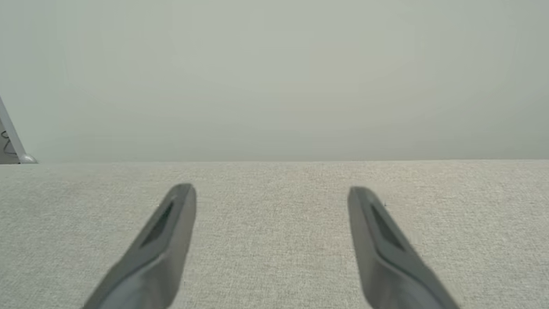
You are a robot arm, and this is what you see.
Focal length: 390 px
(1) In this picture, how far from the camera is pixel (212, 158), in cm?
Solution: 75.2 centimetres
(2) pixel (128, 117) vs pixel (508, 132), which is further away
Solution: pixel (128, 117)
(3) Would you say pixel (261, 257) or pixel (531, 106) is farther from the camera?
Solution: pixel (531, 106)
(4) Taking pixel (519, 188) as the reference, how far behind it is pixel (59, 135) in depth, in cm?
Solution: 40.3 centimetres
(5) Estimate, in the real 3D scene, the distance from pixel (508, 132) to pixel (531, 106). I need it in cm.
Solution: 5.1 centimetres
